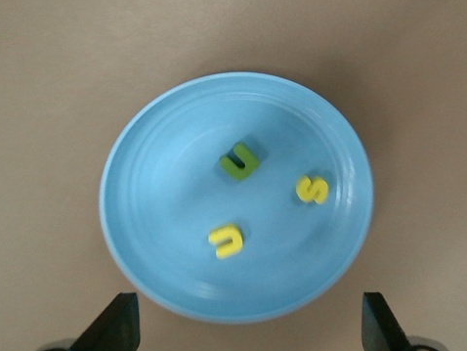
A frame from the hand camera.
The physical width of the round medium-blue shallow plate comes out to 0.20 m.
